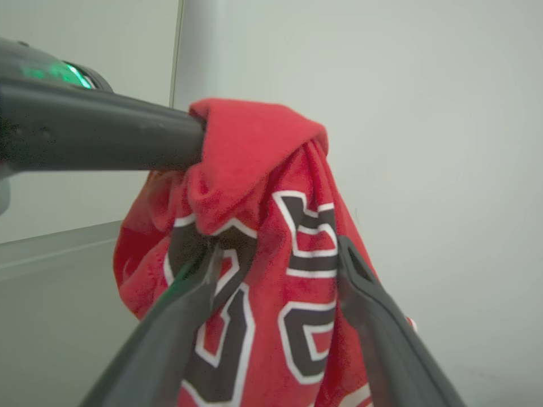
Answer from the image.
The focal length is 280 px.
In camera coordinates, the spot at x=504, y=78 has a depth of 418 millimetres.
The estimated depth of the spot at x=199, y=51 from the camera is 701 millimetres.
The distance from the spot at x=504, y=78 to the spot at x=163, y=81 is 653 millimetres.
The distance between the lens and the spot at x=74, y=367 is 555 millimetres.
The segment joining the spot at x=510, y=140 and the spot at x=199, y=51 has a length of 677 millimetres.
